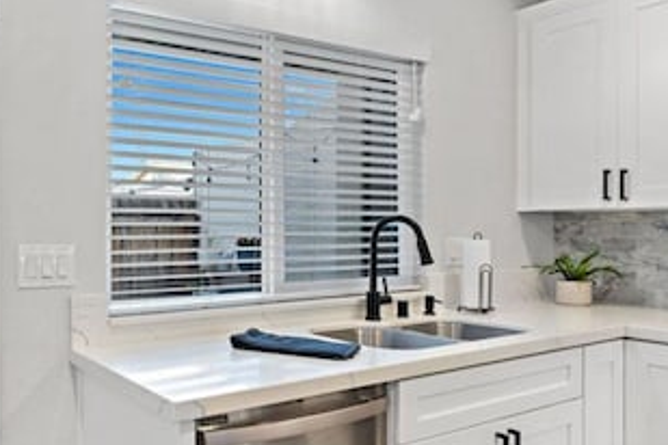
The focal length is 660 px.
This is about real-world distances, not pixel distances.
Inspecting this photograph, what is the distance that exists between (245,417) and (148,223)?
86 cm

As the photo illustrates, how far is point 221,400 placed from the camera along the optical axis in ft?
4.81

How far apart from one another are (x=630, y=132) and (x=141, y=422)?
95.7 inches

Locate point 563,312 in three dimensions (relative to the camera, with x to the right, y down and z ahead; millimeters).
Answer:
(964, 394, 3100)

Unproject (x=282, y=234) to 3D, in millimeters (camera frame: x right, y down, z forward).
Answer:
(-209, 46, 2516)

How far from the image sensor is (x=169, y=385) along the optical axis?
153 cm

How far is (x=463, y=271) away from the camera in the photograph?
2.98 m

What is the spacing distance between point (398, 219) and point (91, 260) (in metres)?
1.14

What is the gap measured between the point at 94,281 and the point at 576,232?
259 centimetres

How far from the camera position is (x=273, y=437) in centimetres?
158

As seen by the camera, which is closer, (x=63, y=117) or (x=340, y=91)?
(x=63, y=117)

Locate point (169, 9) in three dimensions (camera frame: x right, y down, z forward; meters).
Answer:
(-0.55, -0.70, 2.12)

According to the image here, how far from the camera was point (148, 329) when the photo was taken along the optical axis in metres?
2.06

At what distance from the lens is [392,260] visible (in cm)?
297

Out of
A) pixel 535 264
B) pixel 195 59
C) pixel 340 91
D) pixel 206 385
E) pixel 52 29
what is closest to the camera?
pixel 206 385

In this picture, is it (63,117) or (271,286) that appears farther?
(271,286)

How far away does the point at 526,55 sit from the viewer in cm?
342

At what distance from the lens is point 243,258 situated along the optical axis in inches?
95.5

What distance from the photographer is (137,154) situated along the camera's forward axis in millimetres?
2096

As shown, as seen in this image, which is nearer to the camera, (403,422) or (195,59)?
(403,422)

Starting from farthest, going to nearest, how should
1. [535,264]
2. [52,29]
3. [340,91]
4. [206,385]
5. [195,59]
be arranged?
[535,264] > [340,91] > [195,59] > [52,29] > [206,385]

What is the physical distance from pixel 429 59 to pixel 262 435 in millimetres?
1998

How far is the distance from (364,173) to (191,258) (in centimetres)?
91
